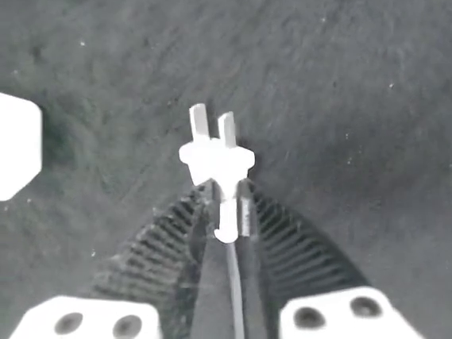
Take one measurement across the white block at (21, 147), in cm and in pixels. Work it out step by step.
True size ~ 3.1 cm
Endpoints: (21, 98), (21, 189)
Size in the image = 189 - 98 = 91 px
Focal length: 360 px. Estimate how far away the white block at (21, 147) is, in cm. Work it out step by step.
Distance = focal length * true size / size in the image = 360 * 3.1 / 91 = 12.3 cm
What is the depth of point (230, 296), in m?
0.153
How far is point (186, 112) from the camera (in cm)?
12.1
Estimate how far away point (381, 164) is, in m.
0.129
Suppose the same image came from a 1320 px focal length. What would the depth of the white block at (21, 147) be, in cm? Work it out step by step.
Distance = focal length * true size / size in the image = 1320 * 3.1 / 91 = 45.0 cm
